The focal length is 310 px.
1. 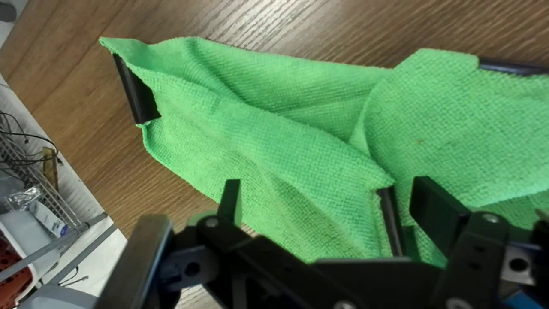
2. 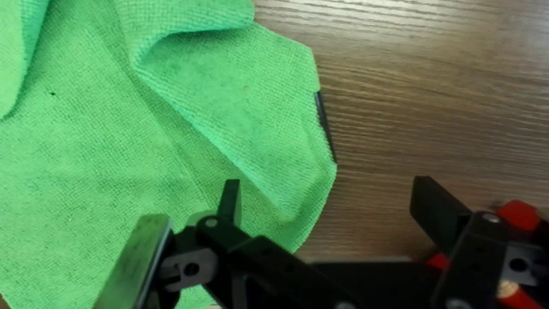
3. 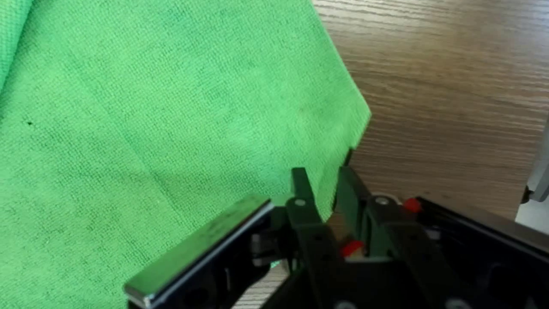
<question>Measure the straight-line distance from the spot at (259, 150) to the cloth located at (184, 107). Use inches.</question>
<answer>In the real scene, the spot at (259, 150) and the cloth located at (184, 107) are separated by 2.2in, point to point.</answer>
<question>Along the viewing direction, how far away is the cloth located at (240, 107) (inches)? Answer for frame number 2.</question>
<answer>The camera is separated from the cloth located at (240, 107) by 7.6in.</answer>
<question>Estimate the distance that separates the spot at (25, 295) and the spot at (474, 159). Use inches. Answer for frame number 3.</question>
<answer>Going straight from the spot at (25, 295) to the spot at (474, 159) covers 13.0in.</answer>
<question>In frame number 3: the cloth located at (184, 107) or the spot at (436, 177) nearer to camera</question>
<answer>Weighing the cloth located at (184, 107) against the spot at (436, 177) for camera distance, the nearer is the cloth located at (184, 107).</answer>
